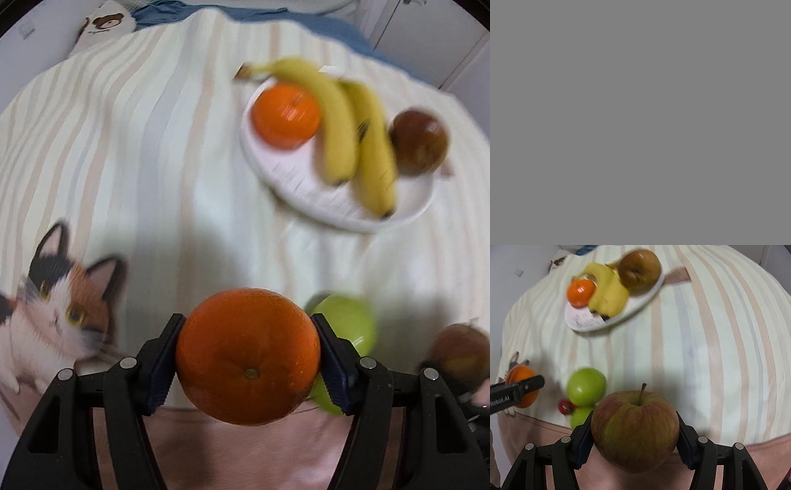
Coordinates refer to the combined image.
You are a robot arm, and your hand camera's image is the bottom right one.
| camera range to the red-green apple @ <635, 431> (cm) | 6.6 |
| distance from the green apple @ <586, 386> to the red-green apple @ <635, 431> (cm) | 10.4 |
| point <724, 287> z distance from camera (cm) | 13.0 |
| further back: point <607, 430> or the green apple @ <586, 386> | green apple @ <586, 386> |
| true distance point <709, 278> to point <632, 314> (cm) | 12.8 |
